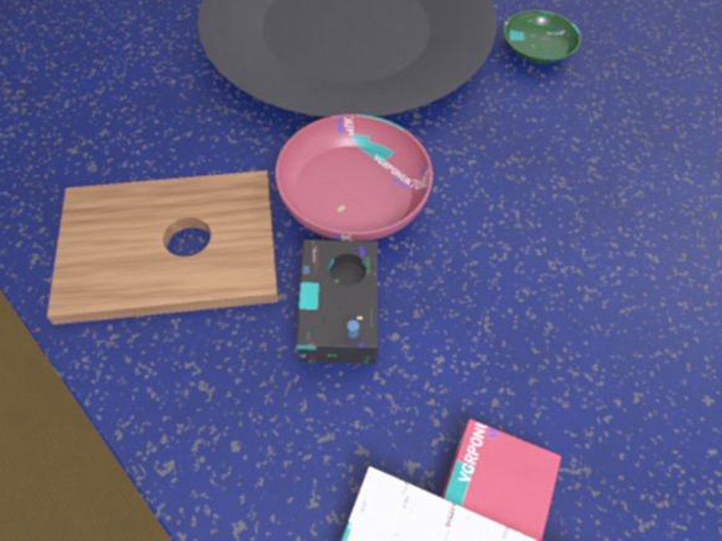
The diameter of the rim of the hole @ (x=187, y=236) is 3.3 cm.
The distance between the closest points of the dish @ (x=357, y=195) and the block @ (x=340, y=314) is 0.4 cm.
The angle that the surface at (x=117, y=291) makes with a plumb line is 90 degrees.
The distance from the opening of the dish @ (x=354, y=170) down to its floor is 2.1 cm.
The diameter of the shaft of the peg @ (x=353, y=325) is 0.7 cm.
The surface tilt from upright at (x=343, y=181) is 90 degrees.
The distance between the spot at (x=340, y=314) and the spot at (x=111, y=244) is 16.6 cm.
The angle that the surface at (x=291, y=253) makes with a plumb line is 90 degrees.
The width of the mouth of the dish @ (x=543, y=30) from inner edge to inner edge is 6.2 cm.
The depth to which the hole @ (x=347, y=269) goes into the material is 1.0 cm.
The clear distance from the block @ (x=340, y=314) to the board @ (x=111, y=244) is 1.6 cm.
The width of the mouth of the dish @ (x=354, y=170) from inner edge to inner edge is 10.6 cm.
